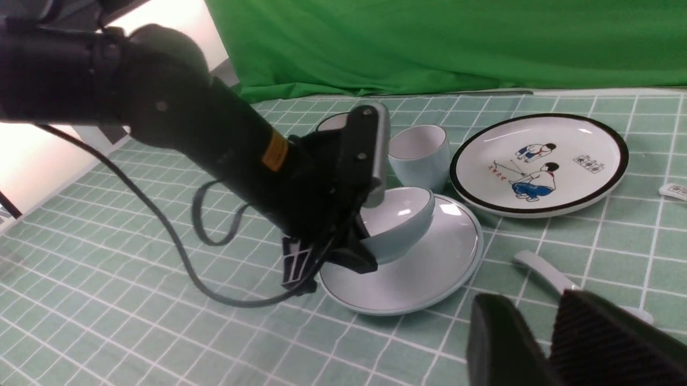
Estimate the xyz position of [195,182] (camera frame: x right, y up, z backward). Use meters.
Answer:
(-0.266, 0.033, -0.821)

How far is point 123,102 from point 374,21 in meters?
0.571

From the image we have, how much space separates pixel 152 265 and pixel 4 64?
446 mm

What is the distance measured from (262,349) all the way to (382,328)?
128mm

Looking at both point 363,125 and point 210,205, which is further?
point 210,205

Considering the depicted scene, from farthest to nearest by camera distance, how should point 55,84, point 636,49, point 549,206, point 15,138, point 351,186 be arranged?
point 15,138 > point 636,49 > point 549,206 > point 351,186 > point 55,84

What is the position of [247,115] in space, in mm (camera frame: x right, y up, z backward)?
(-72, 60, -335)

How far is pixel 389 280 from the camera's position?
1.658ft

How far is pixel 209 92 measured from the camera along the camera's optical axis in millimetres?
310

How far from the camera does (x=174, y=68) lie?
0.293m

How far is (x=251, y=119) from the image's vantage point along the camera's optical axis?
13.28 inches

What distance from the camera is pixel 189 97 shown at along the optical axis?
302mm

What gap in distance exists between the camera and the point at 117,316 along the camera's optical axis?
0.612 meters

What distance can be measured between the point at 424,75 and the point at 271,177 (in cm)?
52.0

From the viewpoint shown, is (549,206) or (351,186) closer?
(351,186)

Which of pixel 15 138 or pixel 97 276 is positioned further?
pixel 15 138

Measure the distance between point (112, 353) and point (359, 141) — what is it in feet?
1.344

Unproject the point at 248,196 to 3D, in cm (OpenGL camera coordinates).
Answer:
(-7.6, 0.4, -35.6)

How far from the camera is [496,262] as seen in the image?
0.495 metres

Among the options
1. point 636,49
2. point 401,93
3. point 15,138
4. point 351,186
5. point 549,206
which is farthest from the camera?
point 15,138

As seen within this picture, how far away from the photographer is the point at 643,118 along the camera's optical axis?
1.957ft

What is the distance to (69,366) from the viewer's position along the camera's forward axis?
0.569 metres

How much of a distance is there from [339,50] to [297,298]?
49.4 cm
